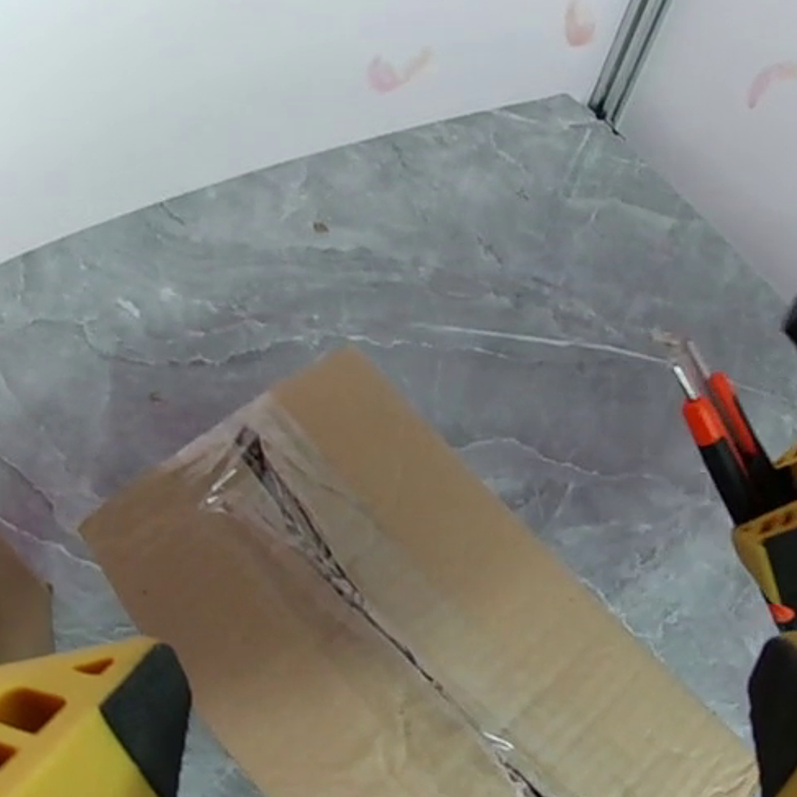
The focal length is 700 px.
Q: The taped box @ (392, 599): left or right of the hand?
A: Left
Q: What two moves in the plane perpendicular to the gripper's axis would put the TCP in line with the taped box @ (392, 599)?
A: 2.8 centimeters to the left; 8.4 centimeters down
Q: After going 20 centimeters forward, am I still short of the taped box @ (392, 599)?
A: No
